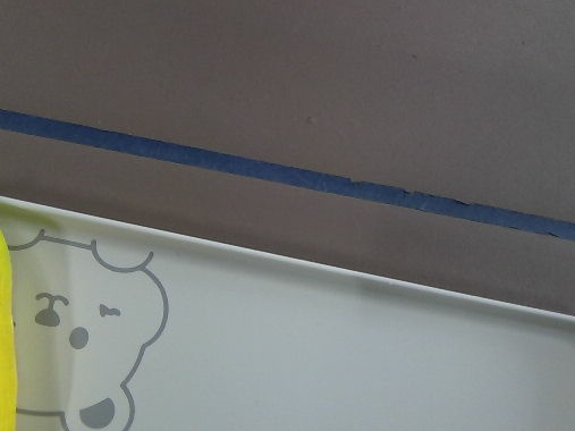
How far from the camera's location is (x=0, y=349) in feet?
0.750

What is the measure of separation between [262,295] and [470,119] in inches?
6.07

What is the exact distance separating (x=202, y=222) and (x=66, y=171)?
2.92 inches

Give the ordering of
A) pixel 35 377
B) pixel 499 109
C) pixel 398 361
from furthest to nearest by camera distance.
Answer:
pixel 499 109 → pixel 398 361 → pixel 35 377

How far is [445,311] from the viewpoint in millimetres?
291

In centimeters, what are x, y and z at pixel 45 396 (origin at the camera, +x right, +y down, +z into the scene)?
(-11.8, 8.8, 25.5)

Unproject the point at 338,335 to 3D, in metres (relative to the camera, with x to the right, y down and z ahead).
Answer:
(0.027, 0.063, 0.281)

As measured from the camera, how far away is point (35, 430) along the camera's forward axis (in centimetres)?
25.3

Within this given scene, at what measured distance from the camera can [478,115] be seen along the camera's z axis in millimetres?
305

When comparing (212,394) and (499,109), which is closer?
(212,394)

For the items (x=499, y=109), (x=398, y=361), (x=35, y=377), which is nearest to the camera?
(x=35, y=377)

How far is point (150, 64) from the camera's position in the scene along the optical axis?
27.6 cm

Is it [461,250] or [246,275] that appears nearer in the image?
[246,275]

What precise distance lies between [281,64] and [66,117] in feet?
0.386

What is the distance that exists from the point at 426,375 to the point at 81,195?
0.205 meters

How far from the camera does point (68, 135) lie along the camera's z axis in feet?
0.875

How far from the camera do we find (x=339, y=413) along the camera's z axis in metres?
0.278

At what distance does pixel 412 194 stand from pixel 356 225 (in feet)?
0.119

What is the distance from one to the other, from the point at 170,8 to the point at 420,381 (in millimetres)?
241

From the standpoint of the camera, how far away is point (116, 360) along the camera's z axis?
0.262 metres

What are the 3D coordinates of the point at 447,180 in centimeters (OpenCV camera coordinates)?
(8.9, -1.9, 29.9)

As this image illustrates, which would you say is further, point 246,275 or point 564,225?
point 564,225

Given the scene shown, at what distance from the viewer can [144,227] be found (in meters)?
0.268
